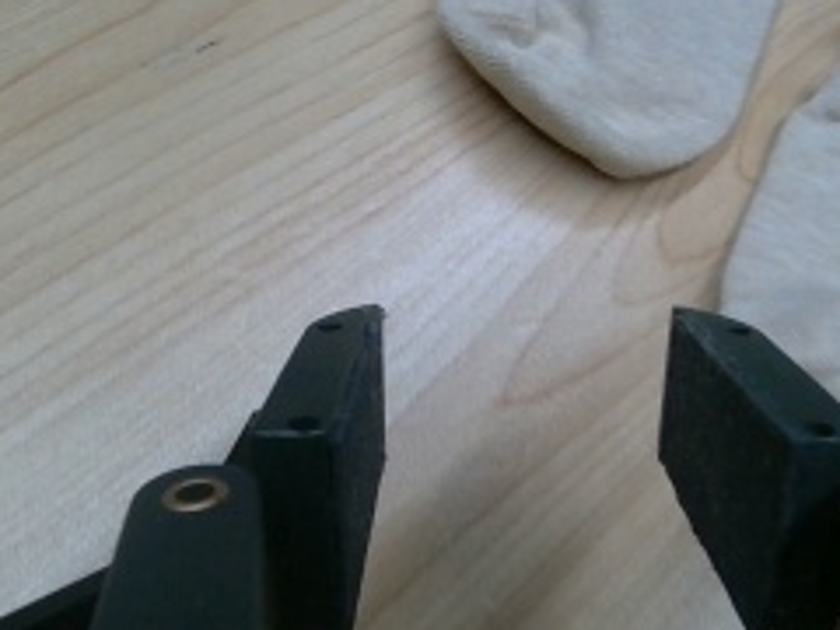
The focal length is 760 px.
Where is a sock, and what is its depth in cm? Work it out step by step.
Location: (607, 1)
Opposite edges: (453, 42), (761, 42)
Size in the image = 761 - 453 = 308 px
Real size ≈ 7.7 cm
Depth = focal length × real size / size in the image = 760 × 7.7 / 308 = 19.0 cm
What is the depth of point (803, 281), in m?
0.150
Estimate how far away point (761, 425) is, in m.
0.075
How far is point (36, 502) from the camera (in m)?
0.121
